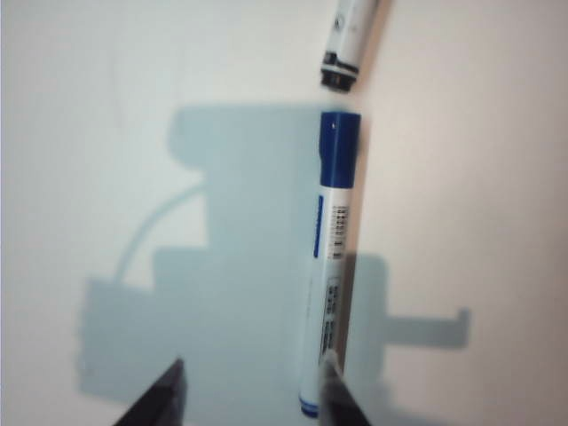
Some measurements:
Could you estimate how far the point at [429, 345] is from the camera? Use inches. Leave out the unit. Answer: 7.6
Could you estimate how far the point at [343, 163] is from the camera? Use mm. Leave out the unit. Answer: 168
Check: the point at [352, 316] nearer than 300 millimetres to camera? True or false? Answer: true
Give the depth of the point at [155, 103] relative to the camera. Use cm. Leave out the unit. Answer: 18.7
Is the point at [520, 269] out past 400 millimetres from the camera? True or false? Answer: false
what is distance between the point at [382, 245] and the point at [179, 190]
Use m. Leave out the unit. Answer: 0.100
